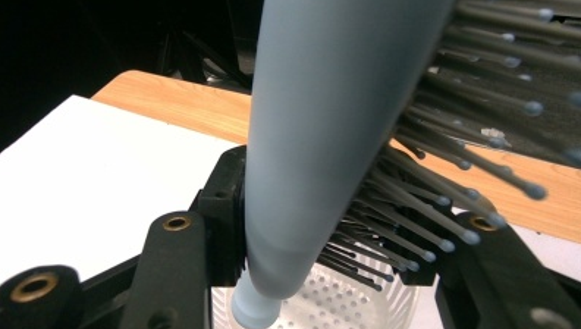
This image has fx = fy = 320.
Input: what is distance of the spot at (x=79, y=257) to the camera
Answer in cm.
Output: 29.6cm.
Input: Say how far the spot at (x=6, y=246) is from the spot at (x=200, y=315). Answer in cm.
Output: 38.4cm.
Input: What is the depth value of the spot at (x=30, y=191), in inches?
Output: 14.1in.
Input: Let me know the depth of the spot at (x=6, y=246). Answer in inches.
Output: 12.4in.
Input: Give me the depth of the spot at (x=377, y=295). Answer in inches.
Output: 9.5in.
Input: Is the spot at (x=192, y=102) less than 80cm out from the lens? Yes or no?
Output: Yes.
